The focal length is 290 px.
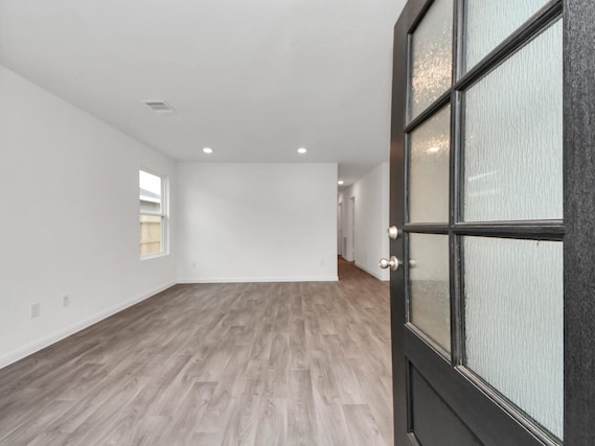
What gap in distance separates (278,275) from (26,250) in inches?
153

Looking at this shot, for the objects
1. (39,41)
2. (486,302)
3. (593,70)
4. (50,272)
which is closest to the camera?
(593,70)

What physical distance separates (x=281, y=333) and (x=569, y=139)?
2.92 metres

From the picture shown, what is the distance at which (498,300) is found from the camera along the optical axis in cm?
61

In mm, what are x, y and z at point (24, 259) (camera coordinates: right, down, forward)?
(-2315, 310, 2532)

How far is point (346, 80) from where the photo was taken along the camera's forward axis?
252 cm

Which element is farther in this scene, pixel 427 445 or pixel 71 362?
pixel 71 362

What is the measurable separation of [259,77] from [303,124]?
3.96 feet

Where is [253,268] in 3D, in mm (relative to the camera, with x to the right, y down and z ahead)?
(-855, 906, 5794)

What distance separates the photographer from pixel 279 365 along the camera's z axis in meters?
2.31

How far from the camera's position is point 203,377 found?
2.14m

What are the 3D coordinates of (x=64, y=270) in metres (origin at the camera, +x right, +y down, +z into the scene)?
(-2.30, 0.47, 2.94)

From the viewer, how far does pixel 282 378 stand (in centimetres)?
210

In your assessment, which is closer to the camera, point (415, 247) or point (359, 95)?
point (415, 247)

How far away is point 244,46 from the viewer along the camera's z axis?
207 centimetres

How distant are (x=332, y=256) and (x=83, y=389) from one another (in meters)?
4.41

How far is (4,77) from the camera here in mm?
2378

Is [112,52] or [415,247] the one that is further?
[112,52]

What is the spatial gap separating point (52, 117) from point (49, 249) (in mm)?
1257

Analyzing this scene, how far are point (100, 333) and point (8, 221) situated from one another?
4.42 feet

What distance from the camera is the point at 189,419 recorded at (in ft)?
5.52

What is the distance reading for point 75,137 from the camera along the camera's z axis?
314 centimetres

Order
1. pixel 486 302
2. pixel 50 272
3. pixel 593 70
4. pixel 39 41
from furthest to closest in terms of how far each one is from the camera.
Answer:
1. pixel 50 272
2. pixel 39 41
3. pixel 486 302
4. pixel 593 70
